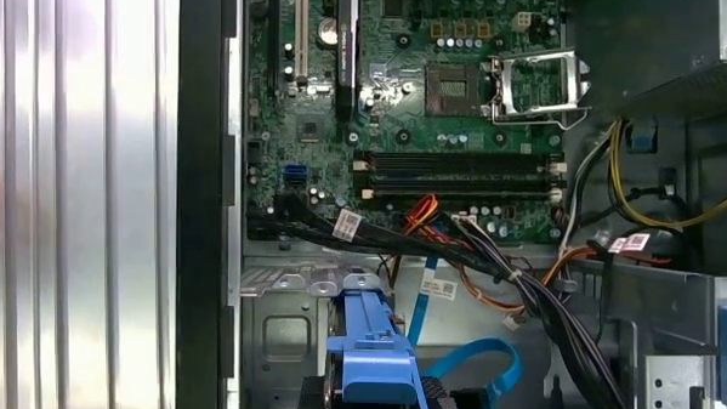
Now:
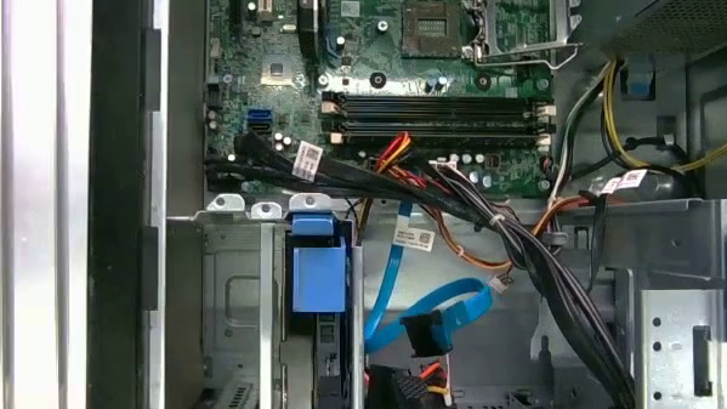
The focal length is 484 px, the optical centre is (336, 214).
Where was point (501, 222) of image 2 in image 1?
[519, 278]
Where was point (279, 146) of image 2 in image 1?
[314, 199]
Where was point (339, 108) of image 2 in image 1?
[369, 165]
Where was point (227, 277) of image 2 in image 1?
[264, 316]
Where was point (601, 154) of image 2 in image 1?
[607, 204]
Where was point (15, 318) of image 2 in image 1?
[69, 353]
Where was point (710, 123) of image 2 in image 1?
[707, 176]
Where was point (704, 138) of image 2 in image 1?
[702, 190]
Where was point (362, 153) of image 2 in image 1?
[389, 206]
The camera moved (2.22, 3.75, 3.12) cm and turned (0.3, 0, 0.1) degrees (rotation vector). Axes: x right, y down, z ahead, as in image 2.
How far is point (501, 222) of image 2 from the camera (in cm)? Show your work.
In image 1: (519, 278)
Lens distortion: small
Corrected for the turn = (519, 278) rotated by (-0.3, 0, -0.1) degrees = (519, 280)
Disparity in y = 280 − 222 = 58 px
Pixels from centre = 280 − 214 = 66 px
Depth = (focal length × move down − pixels from centre × move ahead) ÷ disparity = (484 × 3.75 − 66 × 3.12) ÷ 58 = (1815 − 205.92) ÷ 58 = 1609.08 ÷ 58 = 27.7 cm
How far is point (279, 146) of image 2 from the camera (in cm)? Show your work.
In image 1: (314, 199)
Lens distortion: small
Corrected for the turn = (314, 199) rotated by (-0.3, 0, -0.1) degrees = (314, 202)
Disparity in y = 202 − 146 = 56 px
Pixels from centre = 202 − 214 = -12 px
Depth = (focal length × move down − pixels from centre × move ahead) ÷ disparity = (484 × 3.75 − (-12) × 3.12) ÷ 56 = (1815 − (-37.44)) ÷ 56 = 1852.44 ÷ 56 = 33.1 cm
